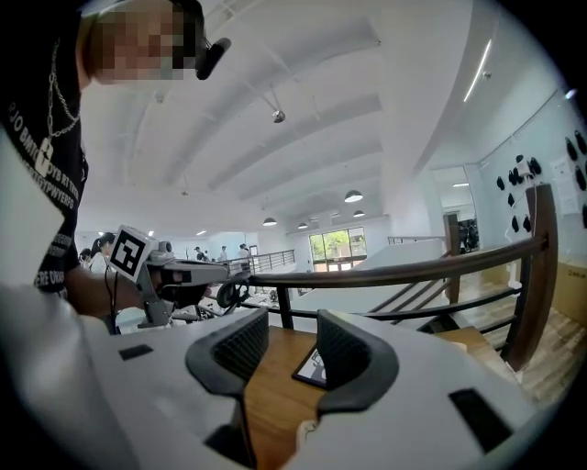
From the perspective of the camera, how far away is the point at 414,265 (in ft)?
1.480

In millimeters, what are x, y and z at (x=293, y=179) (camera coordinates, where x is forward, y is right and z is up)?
(4586, 14, 2047)

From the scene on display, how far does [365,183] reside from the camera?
15.625 ft

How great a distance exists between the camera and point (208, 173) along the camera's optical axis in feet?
11.543

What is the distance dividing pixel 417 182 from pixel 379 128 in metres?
1.703

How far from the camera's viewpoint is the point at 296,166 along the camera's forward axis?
3960 millimetres

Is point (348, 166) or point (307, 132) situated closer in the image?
point (307, 132)

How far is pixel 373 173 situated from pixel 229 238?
607.0 centimetres

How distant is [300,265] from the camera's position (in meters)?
5.899

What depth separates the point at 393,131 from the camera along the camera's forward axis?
75.13 inches

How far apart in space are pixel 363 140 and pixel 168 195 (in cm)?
608.6

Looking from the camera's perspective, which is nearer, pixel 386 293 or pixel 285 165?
pixel 386 293

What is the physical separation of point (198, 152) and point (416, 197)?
4.883 metres

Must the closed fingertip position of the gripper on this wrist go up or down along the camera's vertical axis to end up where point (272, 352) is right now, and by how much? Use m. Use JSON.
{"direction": "down", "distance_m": 0.428}

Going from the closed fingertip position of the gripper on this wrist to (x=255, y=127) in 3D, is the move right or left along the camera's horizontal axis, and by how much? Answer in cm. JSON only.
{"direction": "left", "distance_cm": 78.6}

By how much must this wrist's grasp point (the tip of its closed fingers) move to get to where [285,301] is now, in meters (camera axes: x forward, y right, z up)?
(0.670, -0.040, -0.323)

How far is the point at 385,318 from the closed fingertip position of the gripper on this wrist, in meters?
0.655

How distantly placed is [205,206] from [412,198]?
6304 millimetres

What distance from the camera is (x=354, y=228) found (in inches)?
216.41

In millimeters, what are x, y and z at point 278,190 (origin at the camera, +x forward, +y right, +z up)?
(5145, -587, 1844)

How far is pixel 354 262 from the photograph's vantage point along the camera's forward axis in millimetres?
5490

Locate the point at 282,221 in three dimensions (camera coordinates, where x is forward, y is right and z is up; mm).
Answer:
(5951, -502, 719)

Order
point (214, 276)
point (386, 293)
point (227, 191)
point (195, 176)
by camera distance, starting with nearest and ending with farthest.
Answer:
point (214, 276) < point (386, 293) < point (195, 176) < point (227, 191)

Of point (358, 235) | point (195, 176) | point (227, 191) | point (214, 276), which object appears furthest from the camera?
point (358, 235)

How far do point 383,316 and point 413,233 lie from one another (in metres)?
3.659

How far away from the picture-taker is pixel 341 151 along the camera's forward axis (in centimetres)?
344.6

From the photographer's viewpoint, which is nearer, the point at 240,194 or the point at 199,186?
the point at 199,186
